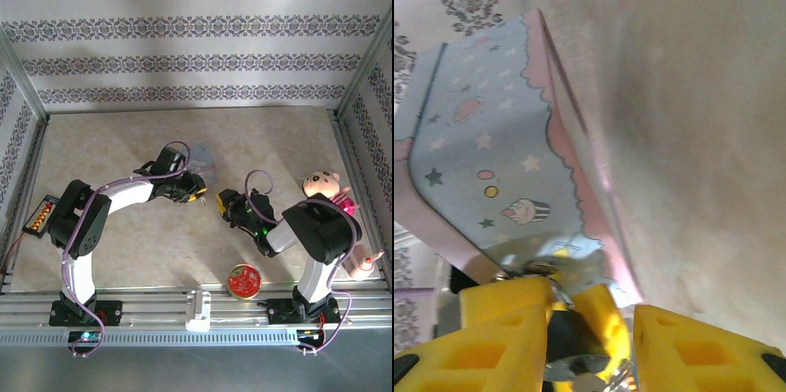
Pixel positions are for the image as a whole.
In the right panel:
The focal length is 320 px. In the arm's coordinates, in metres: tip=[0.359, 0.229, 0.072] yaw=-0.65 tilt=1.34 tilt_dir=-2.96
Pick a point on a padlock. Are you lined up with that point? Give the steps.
Padlock: pixel (565, 331)
Where the gripper would land if lowered straight down: (775, 249)
Error right in the picture ~ 0.002 m
Error up in the picture ~ -0.037 m
Picture right, in the arm's axes = (cos(yaw), sin(yaw)) = (cos(-0.65), sin(-0.65)) = (0.796, -0.605)
Picture up, in the arm's axes = (-sin(yaw), cos(yaw)) = (0.605, 0.796)
Move = error right * picture right + error up * picture up = 0.002 * (0.796, -0.605) + (-0.037) * (0.605, 0.796) = (-0.021, -0.031) m
New position = tip + move = (0.359, 0.229) + (-0.021, -0.031) = (0.338, 0.198) m
Length of the move = sqrt((-0.021)**2 + (-0.031)**2) = 0.037 m
Lined up (within 0.02 m)? 0.037 >= 0.02, so no
